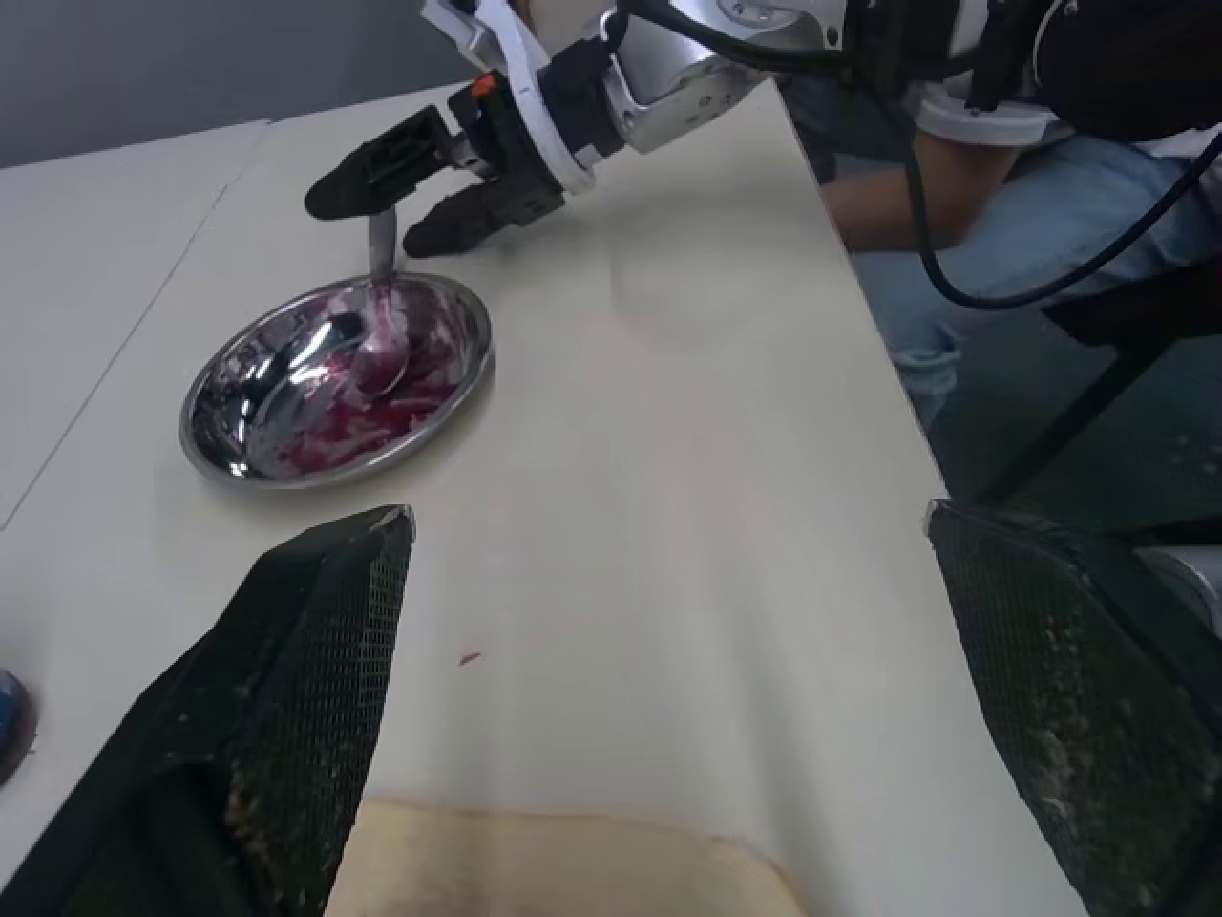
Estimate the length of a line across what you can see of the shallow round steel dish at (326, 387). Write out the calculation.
Actual size ≈ 13.8 cm
Opposite edges: (181, 442), (489, 327)
Size in pixels = √((489 − 181)² + (442 − 327)²) = 329 px
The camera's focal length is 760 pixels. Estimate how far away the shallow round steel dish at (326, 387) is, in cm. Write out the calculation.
Distance = focal length × actual size / size in pixels = 760 × 13.8 / 329 = 31.9 cm
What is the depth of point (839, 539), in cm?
25.0
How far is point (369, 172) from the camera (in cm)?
34.1
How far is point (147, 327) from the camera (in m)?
0.43
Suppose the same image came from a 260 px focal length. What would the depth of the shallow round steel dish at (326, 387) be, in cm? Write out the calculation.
Distance = focal length × actual size / size in pixels = 260 × 13.8 / 329 = 10.9 cm
